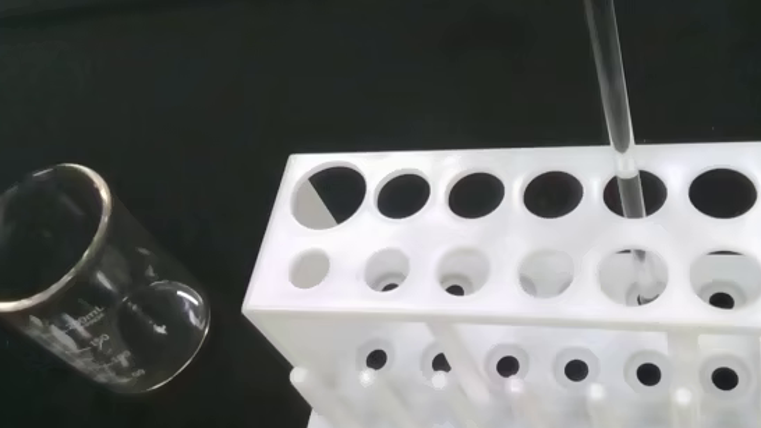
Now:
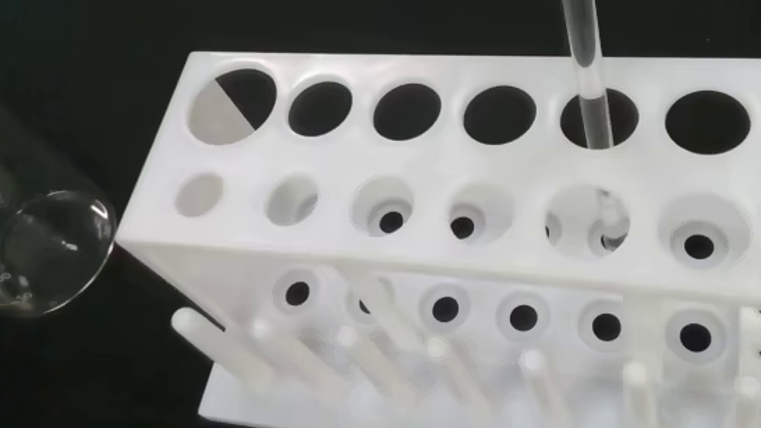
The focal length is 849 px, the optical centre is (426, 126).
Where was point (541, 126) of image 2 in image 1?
[588, 201]
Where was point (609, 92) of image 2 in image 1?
[641, 173]
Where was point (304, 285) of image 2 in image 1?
[382, 352]
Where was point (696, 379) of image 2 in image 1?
[728, 413]
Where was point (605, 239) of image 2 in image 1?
[641, 298]
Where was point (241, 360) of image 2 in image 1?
[338, 416]
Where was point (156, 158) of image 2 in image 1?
[270, 242]
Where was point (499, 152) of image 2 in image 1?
[556, 224]
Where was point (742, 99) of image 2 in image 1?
[748, 174]
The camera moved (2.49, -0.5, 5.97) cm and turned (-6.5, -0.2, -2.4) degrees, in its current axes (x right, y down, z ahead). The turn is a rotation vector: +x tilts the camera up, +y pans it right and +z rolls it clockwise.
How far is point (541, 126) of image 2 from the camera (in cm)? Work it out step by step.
Same point in image 1: (588, 201)
Lens distortion: small
With the camera's turn undone = (588, 201) rotated by (6.5, 0.2, 2.4) degrees = (589, 111)
Shift in x = 589 - 541 = 48 px
Pixels from centre = 589 - 426 = 163 px
Depth = (focal length · move right - pixels from centre · move ahead) / shift = (849 · 2.49 - 163 · 5.97) / 48 = (2114.01 - 973.11) / 48 = 1140.9 / 48 = 23.8 cm
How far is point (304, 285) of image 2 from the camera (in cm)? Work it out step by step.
Same point in image 1: (382, 352)
Lens distortion: small
With the camera's turn undone = (382, 352) rotated by (6.5, 0.2, 2.4) degrees = (379, 250)
Shift in x = 379 - 304 = 75 px
Pixels from centre = 379 - 426 = -47 px
Depth = (focal length · move right - pixels from centre · move ahead) / shift = (849 · 2.49 - (-47) · 5.97) / 75 = (2114.01 - (-280.59)) / 75 = 2394.6 / 75 = 31.9 cm
